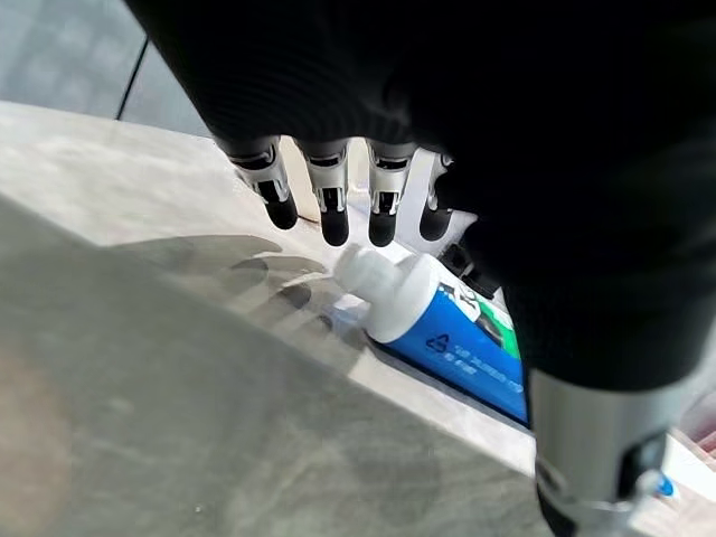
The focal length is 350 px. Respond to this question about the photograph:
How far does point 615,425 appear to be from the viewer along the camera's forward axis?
2.37 inches

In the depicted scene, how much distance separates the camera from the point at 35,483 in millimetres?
137

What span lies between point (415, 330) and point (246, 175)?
10.2cm

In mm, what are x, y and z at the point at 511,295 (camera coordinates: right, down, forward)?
(24, 1, 58)

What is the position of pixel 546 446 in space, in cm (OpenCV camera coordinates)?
(3.8, 3.3, 7.5)

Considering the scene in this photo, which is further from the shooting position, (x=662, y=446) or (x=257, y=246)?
(x=257, y=246)

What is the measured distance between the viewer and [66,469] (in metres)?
0.142

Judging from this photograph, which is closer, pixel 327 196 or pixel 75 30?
pixel 327 196

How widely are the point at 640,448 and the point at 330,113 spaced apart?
90mm

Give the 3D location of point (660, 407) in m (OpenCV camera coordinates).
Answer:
(0.046, 0.018, 0.055)

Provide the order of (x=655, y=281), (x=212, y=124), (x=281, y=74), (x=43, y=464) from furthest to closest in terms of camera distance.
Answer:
(x=43, y=464) > (x=212, y=124) > (x=281, y=74) > (x=655, y=281)

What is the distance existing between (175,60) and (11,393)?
154 millimetres

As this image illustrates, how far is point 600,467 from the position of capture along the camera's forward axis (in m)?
0.070

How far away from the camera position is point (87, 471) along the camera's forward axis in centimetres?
14.5

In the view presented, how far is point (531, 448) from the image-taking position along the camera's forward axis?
7.72 inches

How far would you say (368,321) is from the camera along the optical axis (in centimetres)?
17.7

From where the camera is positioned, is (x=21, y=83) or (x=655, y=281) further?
(x=21, y=83)

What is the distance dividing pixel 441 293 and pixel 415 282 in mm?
14

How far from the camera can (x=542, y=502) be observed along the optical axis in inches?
3.54

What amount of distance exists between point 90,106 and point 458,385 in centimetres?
62.8

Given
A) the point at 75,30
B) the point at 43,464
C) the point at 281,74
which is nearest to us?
the point at 281,74

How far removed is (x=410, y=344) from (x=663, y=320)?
5.22 inches

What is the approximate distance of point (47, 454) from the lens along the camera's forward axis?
0.140 m
